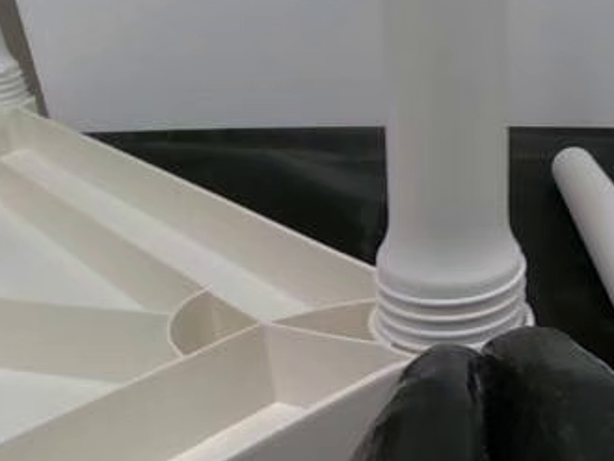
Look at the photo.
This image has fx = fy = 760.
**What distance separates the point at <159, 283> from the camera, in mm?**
312 millimetres

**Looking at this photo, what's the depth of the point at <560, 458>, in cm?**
6.3 centimetres

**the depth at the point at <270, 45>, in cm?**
55.4 centimetres

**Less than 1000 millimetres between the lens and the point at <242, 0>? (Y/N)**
Y

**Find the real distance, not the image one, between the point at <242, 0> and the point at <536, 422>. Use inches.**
20.3 inches

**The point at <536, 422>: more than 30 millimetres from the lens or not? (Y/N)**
Y

